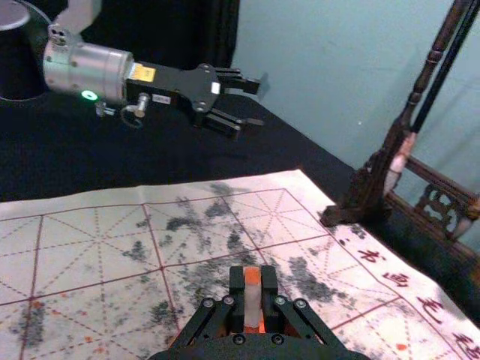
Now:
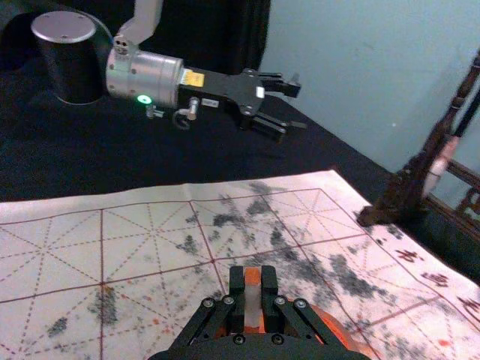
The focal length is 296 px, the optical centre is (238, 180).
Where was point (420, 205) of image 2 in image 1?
[383, 204]
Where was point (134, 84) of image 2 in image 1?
[76, 78]
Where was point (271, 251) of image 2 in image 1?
[226, 256]
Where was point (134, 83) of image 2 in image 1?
[76, 77]
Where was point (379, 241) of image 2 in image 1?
[341, 241]
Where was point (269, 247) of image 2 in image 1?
[225, 251]
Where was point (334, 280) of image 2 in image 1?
[292, 284]
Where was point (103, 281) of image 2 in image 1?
[32, 296]
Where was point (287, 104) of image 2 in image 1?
[257, 104]
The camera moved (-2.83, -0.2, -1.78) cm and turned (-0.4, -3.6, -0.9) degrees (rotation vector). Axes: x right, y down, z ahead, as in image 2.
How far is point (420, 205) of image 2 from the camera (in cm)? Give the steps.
Match in image 1: (383, 204)
Lens distortion: small
Corrected for the turn = (383, 204) rotated by (0.4, 3.6, 0.9) degrees = (406, 205)
Parallax in x = 406 - 420 = -14 px
Pixels from centre = 406 - 238 = 168 px
Depth = (focal length · move right - pixels from centre · move ahead) / parallax = (296 · (-2.83) - 168 · (-1.78)) / (-14) = (-837.68 - (-299.04)) / (-14) = -538.64 / (-14) = 38.5 cm
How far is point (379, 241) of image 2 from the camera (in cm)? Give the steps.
Match in image 1: (341, 241)
Lens distortion: small
Corrected for the turn = (341, 241) rotated by (0.4, 3.6, 0.9) degrees = (361, 242)
Parallax in x = 361 - 379 = -18 px
Pixels from centre = 361 - 238 = 123 px
Depth = (focal length · move right - pixels from centre · move ahead) / parallax = (296 · (-2.83) - 123 · (-1.78)) / (-18) = (-837.68 - (-218.94)) / (-18) = -618.74 / (-18) = 34.4 cm
